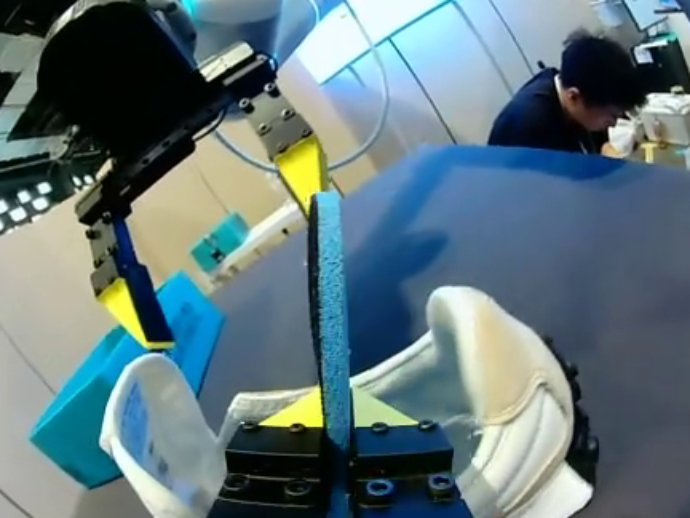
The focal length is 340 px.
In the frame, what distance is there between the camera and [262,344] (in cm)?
46.2

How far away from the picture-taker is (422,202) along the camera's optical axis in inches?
21.64

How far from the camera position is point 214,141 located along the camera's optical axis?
2062mm

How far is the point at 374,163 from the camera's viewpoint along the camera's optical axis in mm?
2040

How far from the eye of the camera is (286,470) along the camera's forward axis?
72 mm

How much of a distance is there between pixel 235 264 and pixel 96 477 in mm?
1560

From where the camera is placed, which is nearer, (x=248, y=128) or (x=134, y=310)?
(x=134, y=310)

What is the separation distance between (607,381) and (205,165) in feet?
7.85

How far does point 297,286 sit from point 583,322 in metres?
0.46

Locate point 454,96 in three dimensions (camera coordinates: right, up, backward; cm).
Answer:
(68.7, 101.3, -186.6)

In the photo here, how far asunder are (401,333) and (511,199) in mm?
222

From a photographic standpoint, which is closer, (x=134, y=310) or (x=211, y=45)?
(x=134, y=310)

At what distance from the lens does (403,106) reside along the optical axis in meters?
1.90

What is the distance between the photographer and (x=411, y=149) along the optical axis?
6.587 feet

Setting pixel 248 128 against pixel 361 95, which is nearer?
pixel 361 95

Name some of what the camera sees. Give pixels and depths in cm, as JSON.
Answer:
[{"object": "insole", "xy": [331, 302], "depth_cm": 8.7}, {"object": "shoe", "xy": [511, 389], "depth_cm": 8.4}]

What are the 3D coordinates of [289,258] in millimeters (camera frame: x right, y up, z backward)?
(-123, 2, -750)

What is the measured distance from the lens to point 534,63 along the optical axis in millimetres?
1766
